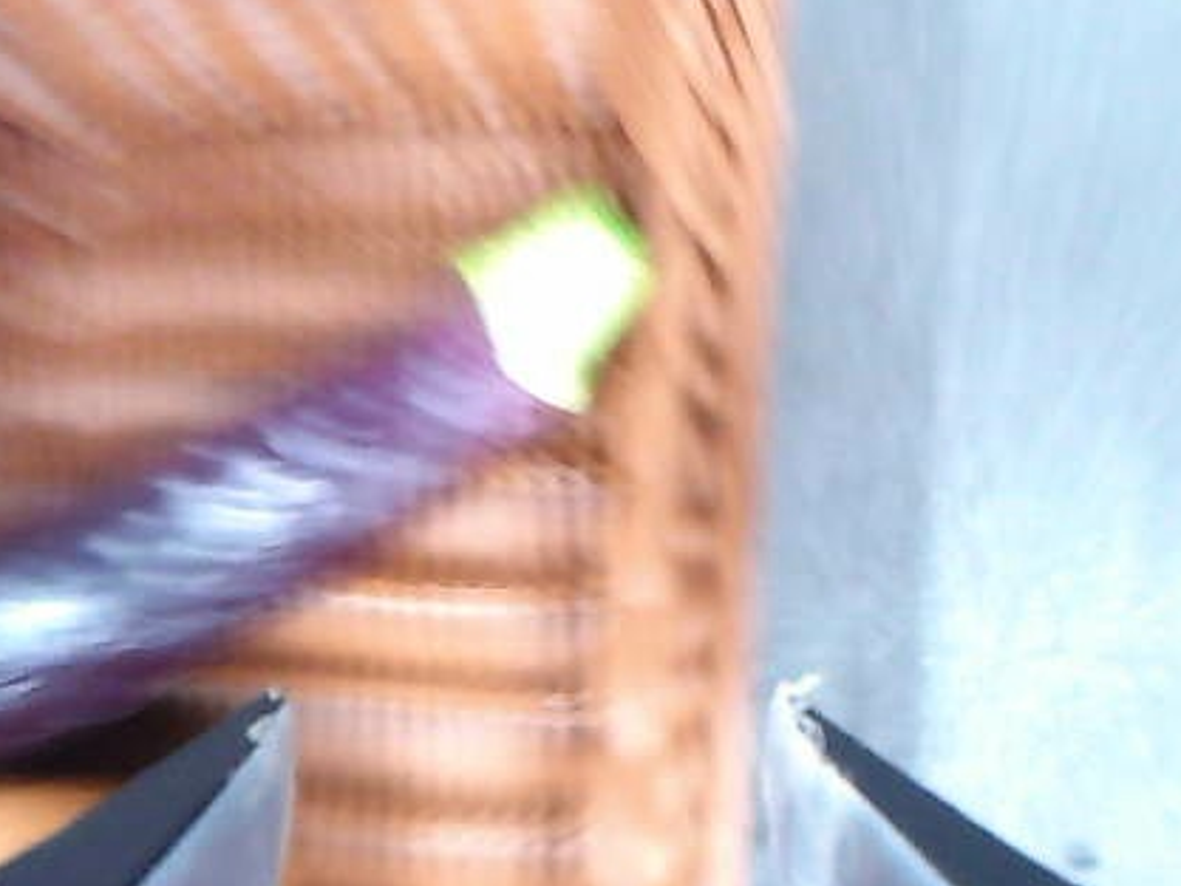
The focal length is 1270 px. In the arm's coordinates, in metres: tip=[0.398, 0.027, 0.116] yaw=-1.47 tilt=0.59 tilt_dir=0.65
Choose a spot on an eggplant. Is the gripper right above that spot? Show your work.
Eggplant: pixel (194, 542)
Going straight down, the gripper lands at: (666, 705)
Error right in the image ~ -0.081 m
Error up in the image ~ 0.024 m
Image right, in the arm's axes = (cos(yaw), sin(yaw)) = (cos(-1.47), sin(-1.47)) = (0.101, -0.995)
Image up, in the arm's axes = (-sin(yaw), cos(yaw)) = (0.995, 0.101)
Move = error right * image right + error up * image up = -0.081 * (0.101, -0.995) + 0.024 * (0.995, 0.101) = (0.016, 0.083) m
Goal = tip + move = (0.398, 0.027) + (0.016, 0.083) = (0.414, 0.110) m
Distance to move = sqrt(0.016**2 + 0.083**2) = 0.085 m
Lined up (within 0.02 m)? 0.085 >= 0.02, so no
